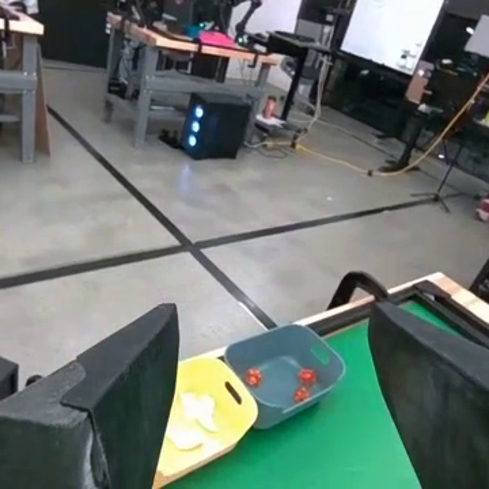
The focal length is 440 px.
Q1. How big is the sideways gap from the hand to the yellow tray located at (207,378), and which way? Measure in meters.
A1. Left: 0.044 m.

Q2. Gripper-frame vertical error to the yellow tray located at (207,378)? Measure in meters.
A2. Down: 0.270 m.

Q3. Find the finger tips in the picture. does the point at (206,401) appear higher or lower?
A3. Lower.

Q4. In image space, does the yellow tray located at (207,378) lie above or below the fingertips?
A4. Below.

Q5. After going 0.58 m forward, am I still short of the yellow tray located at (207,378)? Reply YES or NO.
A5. NO.

